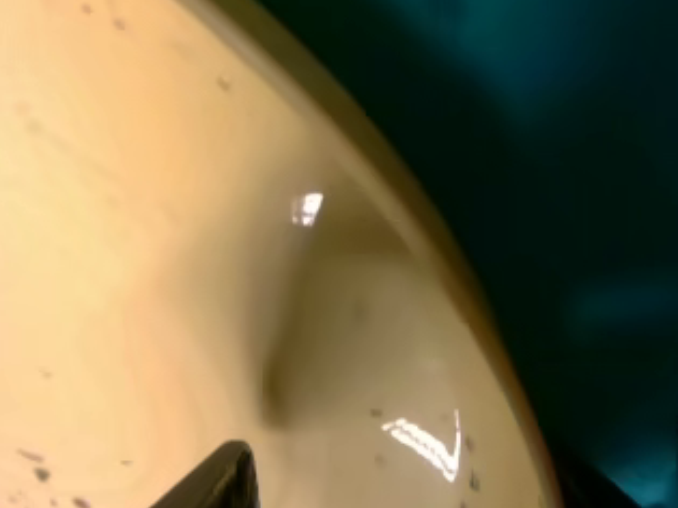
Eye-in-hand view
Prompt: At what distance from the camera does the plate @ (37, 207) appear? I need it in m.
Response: approx. 0.107 m

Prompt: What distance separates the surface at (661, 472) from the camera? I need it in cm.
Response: approx. 9.3 cm

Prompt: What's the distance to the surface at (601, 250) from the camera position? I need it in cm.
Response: approx. 7.8 cm

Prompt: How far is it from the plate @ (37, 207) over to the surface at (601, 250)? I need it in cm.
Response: approx. 8.1 cm

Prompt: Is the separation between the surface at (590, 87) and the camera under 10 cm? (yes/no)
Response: yes

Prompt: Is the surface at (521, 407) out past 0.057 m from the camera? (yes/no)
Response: yes

